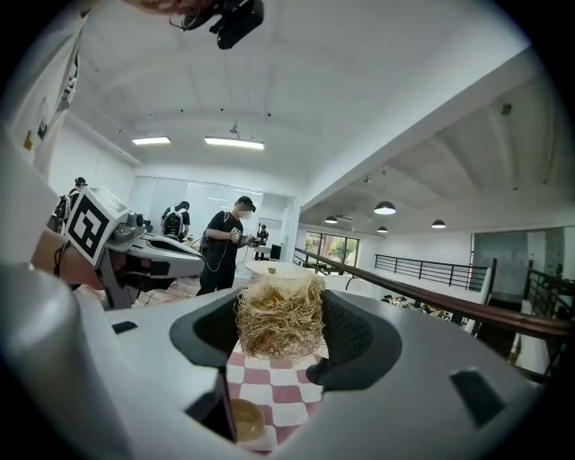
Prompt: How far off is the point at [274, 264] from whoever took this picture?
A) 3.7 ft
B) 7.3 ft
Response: B) 7.3 ft

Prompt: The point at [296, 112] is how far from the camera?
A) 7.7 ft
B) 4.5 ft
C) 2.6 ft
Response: A) 7.7 ft

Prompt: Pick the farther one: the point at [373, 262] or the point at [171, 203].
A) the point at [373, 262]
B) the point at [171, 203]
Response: A) the point at [373, 262]

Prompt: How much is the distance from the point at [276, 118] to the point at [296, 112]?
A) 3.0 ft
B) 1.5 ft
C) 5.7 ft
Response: B) 1.5 ft

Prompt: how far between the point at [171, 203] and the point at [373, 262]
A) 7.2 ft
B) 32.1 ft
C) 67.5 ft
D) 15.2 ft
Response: B) 32.1 ft

